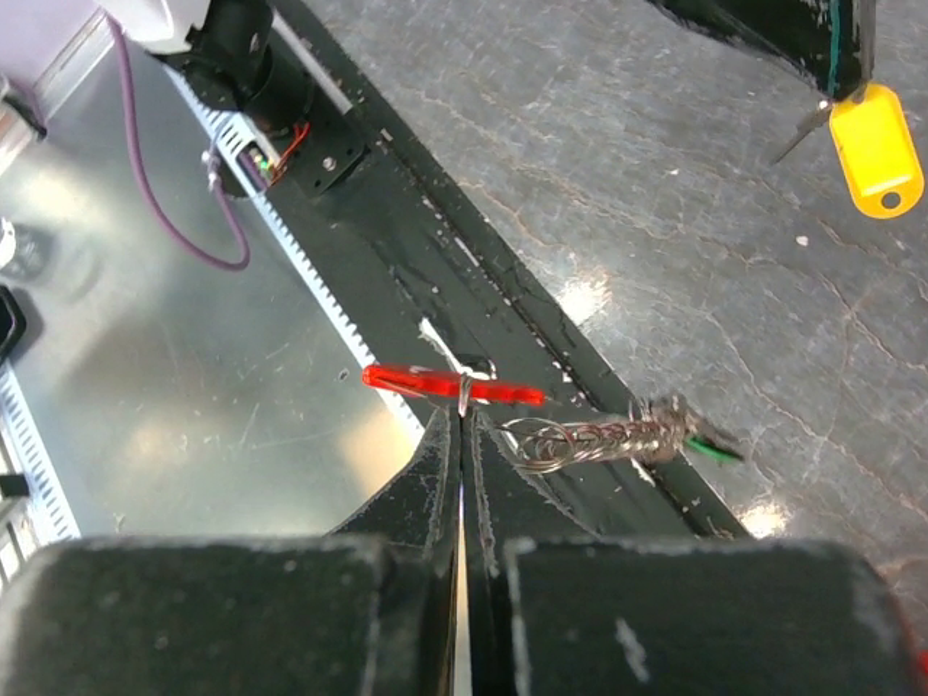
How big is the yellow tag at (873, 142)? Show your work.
Actual size ≈ 4.4 cm
Edge pixels: (860, 101), (897, 215)
Apparent size = √((897 - 860)² + (215 - 101)²) = 120 px
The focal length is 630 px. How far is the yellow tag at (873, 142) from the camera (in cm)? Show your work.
Distance from the camera = focal length × actual size / apparent size = 630 × 4.4 / 120 = 23.1 cm
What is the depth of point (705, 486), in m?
0.418
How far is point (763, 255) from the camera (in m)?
0.418
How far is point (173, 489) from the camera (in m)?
0.566
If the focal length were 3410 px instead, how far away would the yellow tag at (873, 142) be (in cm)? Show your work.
Distance from the camera = focal length × actual size / apparent size = 3410 × 4.4 / 120 = 125.0 cm
